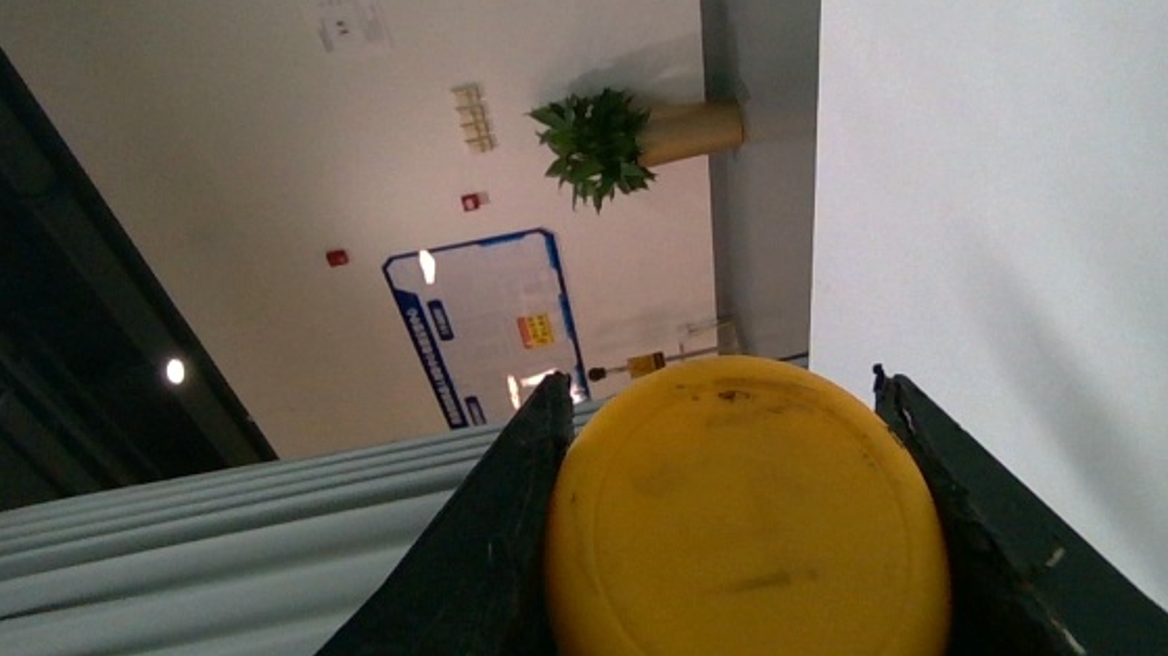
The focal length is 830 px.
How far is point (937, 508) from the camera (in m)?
0.078
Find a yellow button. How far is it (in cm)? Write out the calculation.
Pixel: (749, 552)
Opposite edges: (548, 532), (939, 532)
Apparent size = 939 - 548 = 391 px
Real size ≈ 3.5 cm
Depth = focal length × real size / apparent size = 830 × 3.5 / 391 = 7.4 cm
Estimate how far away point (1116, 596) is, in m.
0.066
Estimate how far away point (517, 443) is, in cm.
8.3
